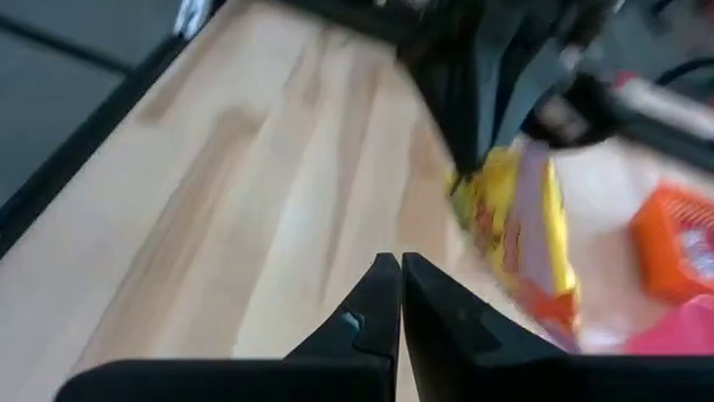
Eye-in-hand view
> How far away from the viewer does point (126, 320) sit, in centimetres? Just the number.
23.7
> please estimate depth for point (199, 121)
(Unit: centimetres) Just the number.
33.9
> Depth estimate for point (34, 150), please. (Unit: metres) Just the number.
0.299
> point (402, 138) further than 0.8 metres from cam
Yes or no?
No
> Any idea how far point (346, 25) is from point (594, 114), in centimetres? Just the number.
34.0
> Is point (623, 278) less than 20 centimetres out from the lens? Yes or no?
No
